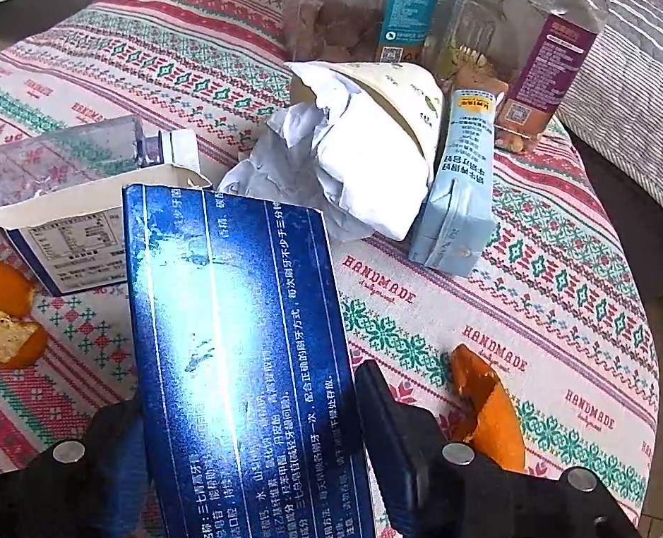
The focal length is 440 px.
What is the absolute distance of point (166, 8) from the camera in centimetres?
31.5

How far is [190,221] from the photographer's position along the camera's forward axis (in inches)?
3.90

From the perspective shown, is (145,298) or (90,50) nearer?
(145,298)

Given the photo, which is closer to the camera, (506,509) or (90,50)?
(506,509)

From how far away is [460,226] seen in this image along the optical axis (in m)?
0.190

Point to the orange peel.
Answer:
(486, 410)

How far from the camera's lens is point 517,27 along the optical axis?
0.213 m

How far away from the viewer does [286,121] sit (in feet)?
0.573

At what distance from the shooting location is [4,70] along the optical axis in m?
0.272

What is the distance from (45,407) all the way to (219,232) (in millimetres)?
137

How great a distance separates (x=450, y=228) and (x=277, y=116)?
3.58 inches

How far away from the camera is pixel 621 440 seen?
19.6cm

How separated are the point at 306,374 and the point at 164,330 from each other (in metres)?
0.036

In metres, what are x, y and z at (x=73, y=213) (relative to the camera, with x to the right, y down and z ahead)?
(-0.102, -0.022, 0.151)

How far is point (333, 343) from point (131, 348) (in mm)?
117

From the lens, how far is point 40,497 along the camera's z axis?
0.056 meters

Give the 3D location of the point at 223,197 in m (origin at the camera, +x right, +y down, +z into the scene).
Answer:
(-0.027, -0.018, 0.106)

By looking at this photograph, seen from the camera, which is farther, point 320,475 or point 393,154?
point 393,154

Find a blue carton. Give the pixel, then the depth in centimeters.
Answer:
[246,365], 9.9 centimeters
